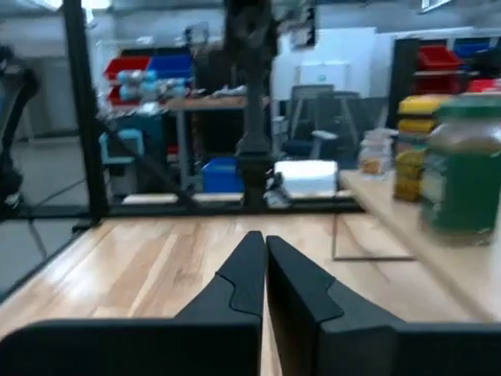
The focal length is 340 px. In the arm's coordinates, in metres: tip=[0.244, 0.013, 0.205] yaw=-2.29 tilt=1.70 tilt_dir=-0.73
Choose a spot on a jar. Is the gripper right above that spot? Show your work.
Jar: at (469, 157)
Spot straight below the gripper: below the image
Error right in the image ≈ 0.157 m
Error up in the image ≈ 0.133 m
Image right, in the arm's axes = (cos(yaw), sin(yaw)) = (cos(-2.29), sin(-2.29)) = (-0.659, -0.752)
Image up, in the arm's axes = (-sin(yaw), cos(yaw)) = (0.752, -0.659)
Move = error right × image right + error up × image up = 0.157 × (-0.659, -0.752) + 0.133 × (0.752, -0.659) = (-0.003, -0.206) m
Goal = tip + move = (0.244, 0.013) + (-0.003, -0.206) = (0.241, -0.193) m
Length of the move = √((-0.003)² + (-0.206)²) = 0.206 m
Lined up (within 0.02 m)? 0.206 ≥ 0.02, so no
